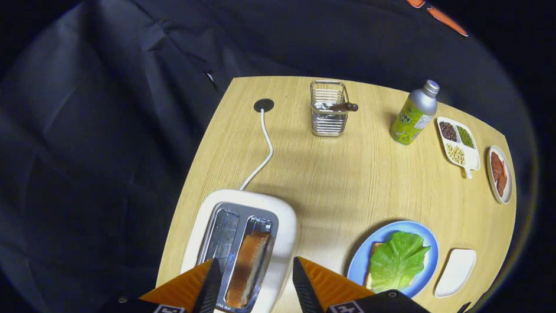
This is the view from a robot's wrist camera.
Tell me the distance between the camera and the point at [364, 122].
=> Roughly 0.440 m.
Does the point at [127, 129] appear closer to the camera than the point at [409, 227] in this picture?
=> Nope.
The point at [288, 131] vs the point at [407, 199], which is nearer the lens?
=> The point at [407, 199].
